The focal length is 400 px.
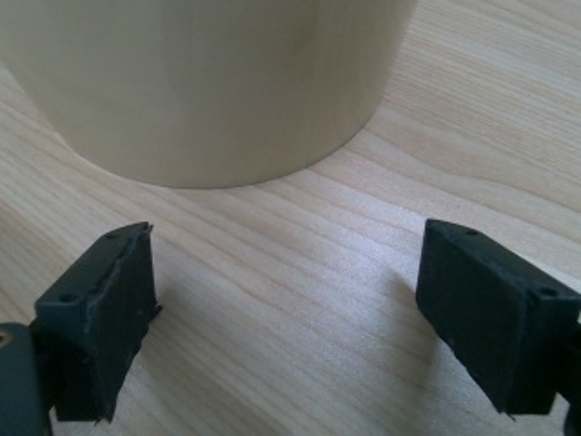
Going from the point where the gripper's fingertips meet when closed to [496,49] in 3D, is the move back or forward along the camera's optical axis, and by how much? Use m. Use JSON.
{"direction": "forward", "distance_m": 0.051}

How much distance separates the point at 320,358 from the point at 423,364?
1.00 inches

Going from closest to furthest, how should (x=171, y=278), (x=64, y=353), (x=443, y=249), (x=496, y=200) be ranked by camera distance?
(x=64, y=353) < (x=443, y=249) < (x=171, y=278) < (x=496, y=200)

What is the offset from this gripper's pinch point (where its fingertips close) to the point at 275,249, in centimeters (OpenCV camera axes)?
(-0.3, 0.3, 0.0)

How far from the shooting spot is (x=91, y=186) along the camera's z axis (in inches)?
4.63

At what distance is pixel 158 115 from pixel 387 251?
0.236 feet

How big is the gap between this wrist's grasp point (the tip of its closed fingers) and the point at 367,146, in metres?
0.046

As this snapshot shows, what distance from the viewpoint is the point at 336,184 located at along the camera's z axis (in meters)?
0.125

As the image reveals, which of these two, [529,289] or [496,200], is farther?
[496,200]

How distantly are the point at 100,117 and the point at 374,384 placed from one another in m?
0.095

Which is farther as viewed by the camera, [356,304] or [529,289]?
[356,304]

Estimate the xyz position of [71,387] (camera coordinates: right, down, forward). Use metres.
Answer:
(-0.035, 0.027, 0.060)

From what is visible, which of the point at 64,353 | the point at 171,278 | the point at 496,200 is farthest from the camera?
the point at 496,200

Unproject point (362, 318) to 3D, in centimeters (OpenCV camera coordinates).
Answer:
(1.8, 2.6, 10.5)

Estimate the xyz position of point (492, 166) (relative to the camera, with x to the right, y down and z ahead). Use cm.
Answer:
(6.5, -1.7, 13.4)

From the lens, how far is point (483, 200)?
12.6 cm

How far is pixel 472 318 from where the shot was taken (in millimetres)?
75

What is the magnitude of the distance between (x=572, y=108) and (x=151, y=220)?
151mm

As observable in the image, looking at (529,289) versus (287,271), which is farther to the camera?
(287,271)

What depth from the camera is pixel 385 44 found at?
0.361 feet

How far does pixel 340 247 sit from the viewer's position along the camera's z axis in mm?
114

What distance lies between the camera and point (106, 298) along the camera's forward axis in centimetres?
6.2

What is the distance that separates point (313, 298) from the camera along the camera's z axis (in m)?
0.106

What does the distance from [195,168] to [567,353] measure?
91mm

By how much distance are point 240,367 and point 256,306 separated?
1.6 cm

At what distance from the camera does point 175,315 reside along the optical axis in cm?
10.0

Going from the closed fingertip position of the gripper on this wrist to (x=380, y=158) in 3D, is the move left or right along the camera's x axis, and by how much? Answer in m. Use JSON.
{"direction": "right", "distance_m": 0.031}
